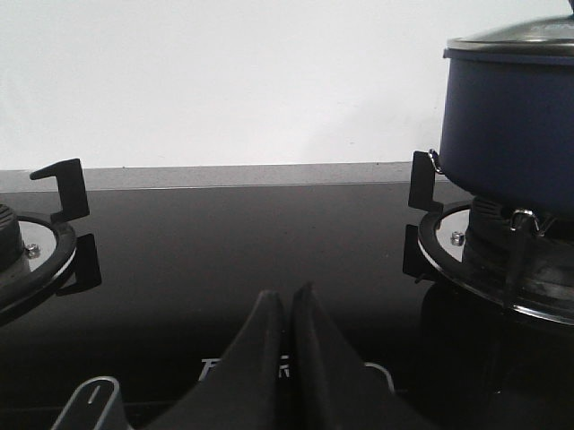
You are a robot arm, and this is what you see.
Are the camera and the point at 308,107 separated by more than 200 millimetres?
yes
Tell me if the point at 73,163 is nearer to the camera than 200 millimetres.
no
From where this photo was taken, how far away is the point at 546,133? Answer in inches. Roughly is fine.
9 inches
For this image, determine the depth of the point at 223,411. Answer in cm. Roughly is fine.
6 centimetres
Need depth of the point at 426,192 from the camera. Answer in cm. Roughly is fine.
37 centimetres
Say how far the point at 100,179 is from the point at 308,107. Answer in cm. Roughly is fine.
26 centimetres
